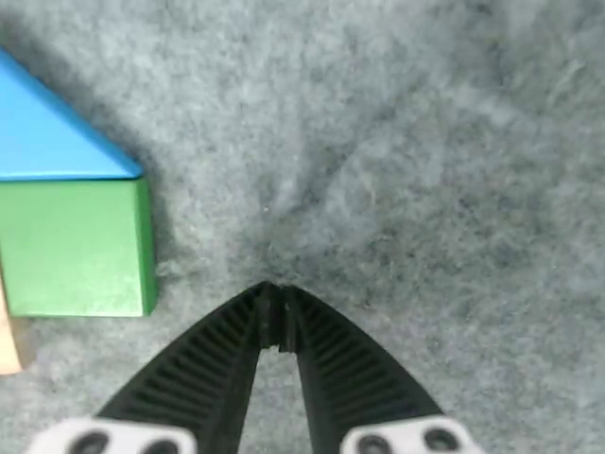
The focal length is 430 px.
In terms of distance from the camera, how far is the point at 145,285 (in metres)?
0.108

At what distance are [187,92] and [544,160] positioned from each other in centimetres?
9.0

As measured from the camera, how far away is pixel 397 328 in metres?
0.122

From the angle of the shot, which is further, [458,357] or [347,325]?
[458,357]

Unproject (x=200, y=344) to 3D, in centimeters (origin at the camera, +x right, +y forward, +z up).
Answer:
(-2.5, 9.7, -2.7)

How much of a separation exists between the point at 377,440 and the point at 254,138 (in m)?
0.073

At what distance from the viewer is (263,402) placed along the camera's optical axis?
129 millimetres

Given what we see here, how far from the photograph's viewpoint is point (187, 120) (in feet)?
0.349

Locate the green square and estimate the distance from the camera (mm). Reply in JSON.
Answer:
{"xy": [77, 248], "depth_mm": 105}

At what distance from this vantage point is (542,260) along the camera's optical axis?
11.6 centimetres

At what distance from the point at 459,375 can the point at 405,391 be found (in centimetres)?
4.8

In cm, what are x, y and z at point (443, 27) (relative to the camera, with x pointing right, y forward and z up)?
(3.0, 9.8, 4.6)

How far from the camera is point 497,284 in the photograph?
0.386ft

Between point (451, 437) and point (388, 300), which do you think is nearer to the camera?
point (451, 437)

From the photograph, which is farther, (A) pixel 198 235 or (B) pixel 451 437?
(A) pixel 198 235

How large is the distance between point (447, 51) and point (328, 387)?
0.080m

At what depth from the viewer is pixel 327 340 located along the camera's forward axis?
3.94 inches

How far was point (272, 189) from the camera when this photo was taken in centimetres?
11.1
